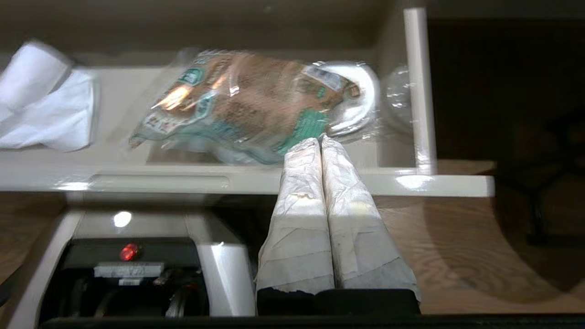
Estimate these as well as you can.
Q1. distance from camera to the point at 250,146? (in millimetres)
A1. 258 millimetres.

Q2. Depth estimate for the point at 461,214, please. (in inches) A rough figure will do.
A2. 31 inches.

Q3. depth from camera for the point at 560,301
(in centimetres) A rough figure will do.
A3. 74 centimetres.

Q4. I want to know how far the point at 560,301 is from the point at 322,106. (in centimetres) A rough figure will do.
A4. 89 centimetres.

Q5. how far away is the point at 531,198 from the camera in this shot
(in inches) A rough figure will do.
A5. 31 inches.

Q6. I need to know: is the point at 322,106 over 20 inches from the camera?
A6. No.

